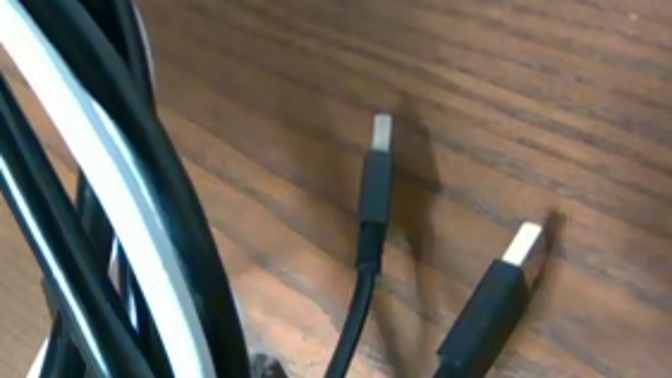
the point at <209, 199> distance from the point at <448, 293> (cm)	7
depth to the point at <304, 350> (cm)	21
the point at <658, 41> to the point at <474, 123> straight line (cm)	5
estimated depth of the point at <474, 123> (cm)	21
